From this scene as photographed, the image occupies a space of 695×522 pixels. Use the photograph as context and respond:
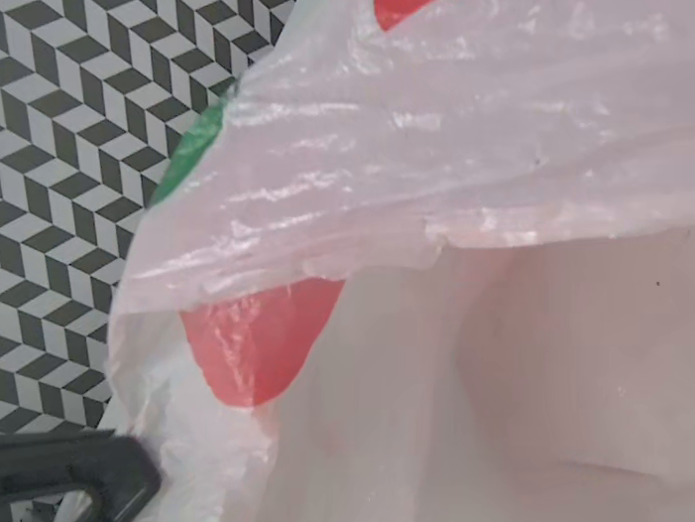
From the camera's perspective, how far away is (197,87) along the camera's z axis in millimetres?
663

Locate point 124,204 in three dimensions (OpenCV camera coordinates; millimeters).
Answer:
(-199, -45, 639)

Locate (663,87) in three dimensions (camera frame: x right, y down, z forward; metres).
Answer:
(0.053, -0.026, 0.107)

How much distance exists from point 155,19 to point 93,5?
0.052m

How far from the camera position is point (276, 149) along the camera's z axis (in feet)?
0.424

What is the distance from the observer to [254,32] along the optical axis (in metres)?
0.689

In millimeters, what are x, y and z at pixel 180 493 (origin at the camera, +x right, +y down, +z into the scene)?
(-36, 49, 149)

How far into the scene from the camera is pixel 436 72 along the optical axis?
4.83 inches

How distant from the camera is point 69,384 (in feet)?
2.093

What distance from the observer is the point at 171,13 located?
2.115 ft

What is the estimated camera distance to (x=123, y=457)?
15.7 centimetres

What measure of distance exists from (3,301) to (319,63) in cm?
54.9

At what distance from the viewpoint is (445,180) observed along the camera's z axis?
118 millimetres

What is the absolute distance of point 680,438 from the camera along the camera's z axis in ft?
0.756
